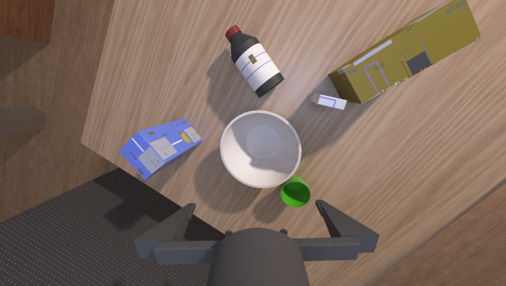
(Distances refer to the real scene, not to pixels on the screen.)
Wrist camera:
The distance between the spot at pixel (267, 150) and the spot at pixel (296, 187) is 0.117 metres.
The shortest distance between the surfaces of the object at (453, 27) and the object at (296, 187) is 0.182 metres.
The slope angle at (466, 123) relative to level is 0°.
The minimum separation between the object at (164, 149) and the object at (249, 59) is 0.179 metres.
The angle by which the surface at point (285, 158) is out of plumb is 35°.
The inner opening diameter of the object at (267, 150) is 0.154 metres.
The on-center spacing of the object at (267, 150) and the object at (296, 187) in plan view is 0.127 metres.
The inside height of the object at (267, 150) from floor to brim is 0.062 metres.
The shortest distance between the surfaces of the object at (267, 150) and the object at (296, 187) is 0.017 metres.
